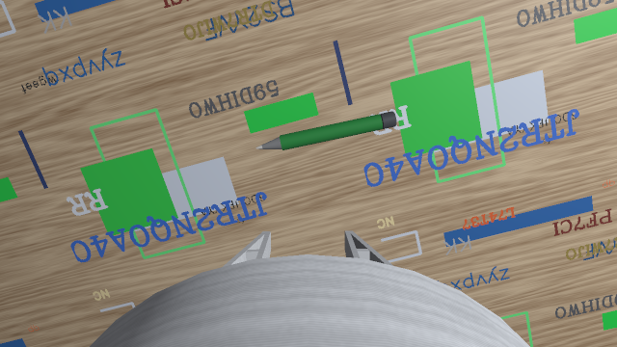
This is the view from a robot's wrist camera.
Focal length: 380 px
Question: What's the straight distance from the marker located at x=332, y=132 over to the spot at x=151, y=18? Report lengths in centimeters. Format: JSON
Answer: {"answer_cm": 19}

Question: Estimate depth: the marker located at x=332, y=132. Report lengths in centimeters. Format: JSON
Answer: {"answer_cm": 34}

Question: What is the depth value of the spot at x=209, y=120? Report lengths in centimeters. Format: JSON
Answer: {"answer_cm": 35}

Question: Quick check: how far is the spot at x=537, y=14 from the spot at x=83, y=69? Report lengths in centimeters. Format: JSON
Answer: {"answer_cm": 41}

Question: Which is closer to where the photo was taken from, the spot at x=581, y=247 or the spot at x=537, y=14? Format: JSON
Answer: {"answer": "spot at x=537, y=14"}

Question: How far does the camera sit from the spot at x=83, y=69? Report lengths in centimeters. Format: JSON
Answer: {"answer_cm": 34}

Question: Where along the depth axis is the spot at x=217, y=131, counting from the camera? Report lengths in centimeters. Format: JSON
Answer: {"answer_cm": 36}

Question: Under 50 cm from the camera, the spot at x=151, y=18? Format: JSON
Answer: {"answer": true}

